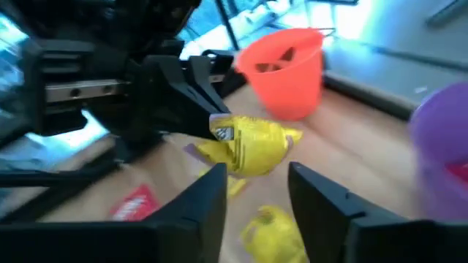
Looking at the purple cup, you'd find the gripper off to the left in this shot.
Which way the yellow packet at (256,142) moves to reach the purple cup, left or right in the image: right.
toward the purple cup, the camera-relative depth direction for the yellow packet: farther
